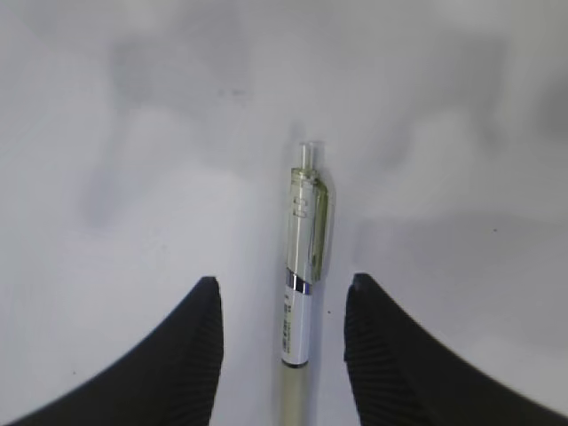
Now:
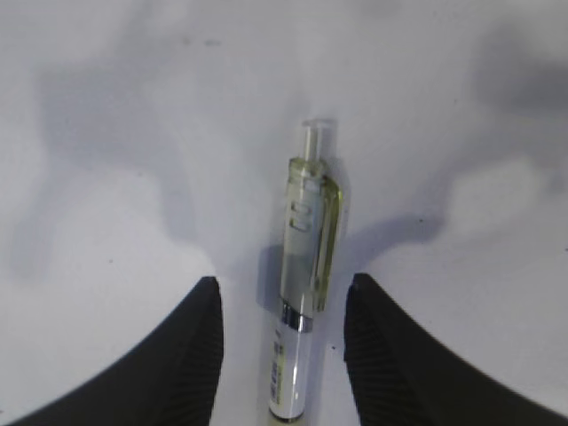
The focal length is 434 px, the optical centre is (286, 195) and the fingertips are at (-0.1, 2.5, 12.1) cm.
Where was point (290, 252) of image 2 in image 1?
[294, 234]
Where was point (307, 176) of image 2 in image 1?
[304, 178]
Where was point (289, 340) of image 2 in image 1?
[295, 300]
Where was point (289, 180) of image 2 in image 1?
[292, 182]
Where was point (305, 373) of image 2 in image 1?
[309, 327]
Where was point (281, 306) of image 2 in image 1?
[289, 275]
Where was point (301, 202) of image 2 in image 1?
[300, 197]
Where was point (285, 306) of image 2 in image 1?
[291, 275]
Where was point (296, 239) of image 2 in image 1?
[298, 223]
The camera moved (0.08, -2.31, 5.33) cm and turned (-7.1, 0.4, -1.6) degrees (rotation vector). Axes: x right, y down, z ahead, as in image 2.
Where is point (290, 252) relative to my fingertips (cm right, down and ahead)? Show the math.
In image 1: (294, 234)
Lens distortion: small
With the camera's turn undone = (294, 234) rotated by (7.1, -0.4, 1.6) degrees = (291, 180)
Shift in y = 180 - 252 = -72 px
Pixels from centre = 180 - 195 = -15 px
Depth = (focal length · move down - pixels from centre · move ahead) / shift = (434 · (-2.31) - (-15) · 5.33) / (-72) = (-1002.54 - (-79.95)) / (-72) = -922.59 / (-72) = 12.8 cm
Right of the camera = (x - centre x) · depth / focal length = (290 - 286) · 12.8 / 434 = 0.1 cm
Down from the camera = (y - centre y) · depth / focal length = (252 - 195) · 12.8 / 434 = 1.7 cm
From the fingertips = (right, down, depth) - fingertips = (0.1, 1.7, 12.8) - (-0.1, 2.5, 12.1) = (0.2, -0.8, 0.7) cm
Between the fingers? maybe
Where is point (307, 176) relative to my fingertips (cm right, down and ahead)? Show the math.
In image 1: (304, 178)
Lens distortion: small
With the camera's turn undone = (304, 178) rotated by (7.1, -0.4, 1.6) degrees = (302, 124)
Shift in y = 124 - 176 = -52 px
Pixels from centre = 124 - 195 = -71 px
Depth = (focal length · move down - pixels from centre · move ahead) / shift = (434 · (-2.31) - (-71) · 5.33) / (-52) = (-1002.54 - (-378.43)) / (-52) = -624.11 / (-52) = 12.0 cm
Right of the camera = (x - centre x) · depth / focal length = (307 - 286) · 12.0 / 434 = 0.6 cm
Down from the camera = (y - centre y) · depth / focal length = (176 - 195) · 12.0 / 434 = -0.5 cm
From the fingertips = (right, down, depth) - fingertips = (0.6, -0.5, 12.0) - (-0.1, 2.5, 12.1) = (0.7, -3.0, -0.1) cm
Between the fingers? no
